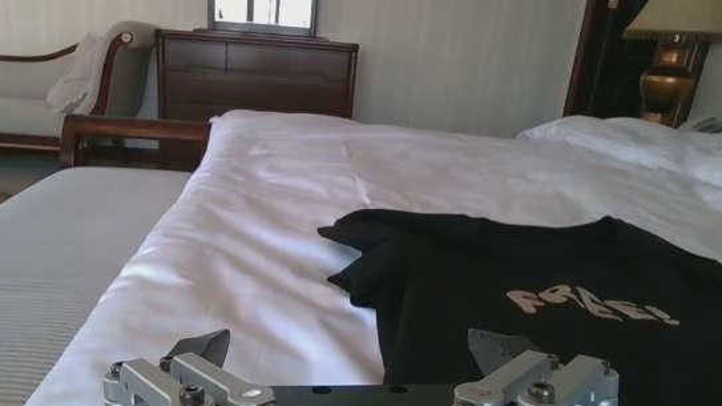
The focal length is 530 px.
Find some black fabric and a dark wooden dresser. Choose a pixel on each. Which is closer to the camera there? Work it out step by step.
Black fabric: pixel (604, 289), depth: about 57.2 cm
Dark wooden dresser: pixel (214, 72), depth: about 301.0 cm
Comparison: 57.2 < 301.0
Closer: black fabric
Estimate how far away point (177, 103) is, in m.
3.046
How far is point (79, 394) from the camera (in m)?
0.343
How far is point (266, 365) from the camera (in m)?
0.385
